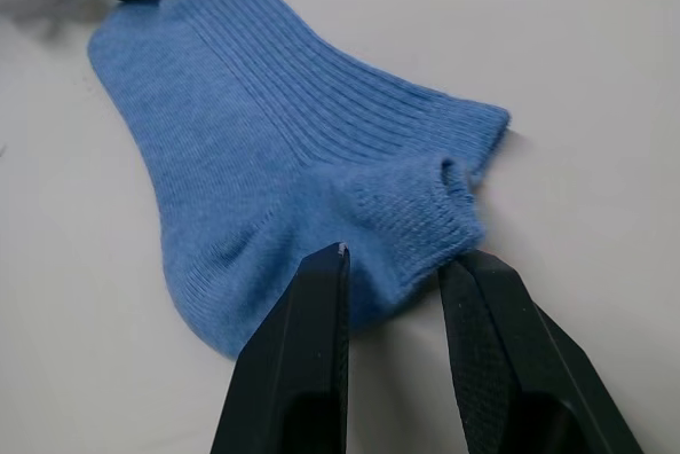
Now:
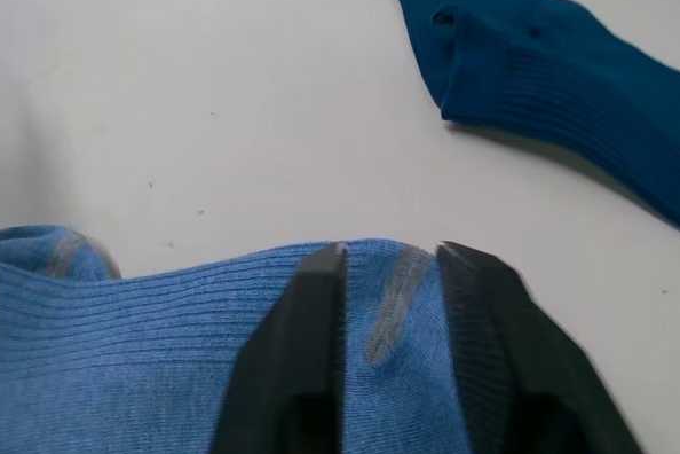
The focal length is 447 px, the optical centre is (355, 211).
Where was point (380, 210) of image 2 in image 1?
out of view
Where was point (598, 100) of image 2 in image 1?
out of view
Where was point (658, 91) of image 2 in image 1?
out of view
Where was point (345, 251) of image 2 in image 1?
on the gripper
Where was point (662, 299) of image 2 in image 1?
out of view
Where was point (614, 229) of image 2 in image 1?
out of view
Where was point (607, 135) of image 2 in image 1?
out of view
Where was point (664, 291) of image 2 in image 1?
out of view
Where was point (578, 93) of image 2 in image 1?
out of view
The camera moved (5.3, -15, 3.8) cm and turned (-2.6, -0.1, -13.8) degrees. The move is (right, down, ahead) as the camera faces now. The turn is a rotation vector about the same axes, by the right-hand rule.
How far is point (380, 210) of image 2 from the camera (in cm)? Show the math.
In image 1: out of view, so can't triangulate
Depth by eye ≈ 17.4 cm
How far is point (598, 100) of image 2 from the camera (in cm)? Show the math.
In image 1: out of view, so can't triangulate
Depth by eye ≈ 17.7 cm
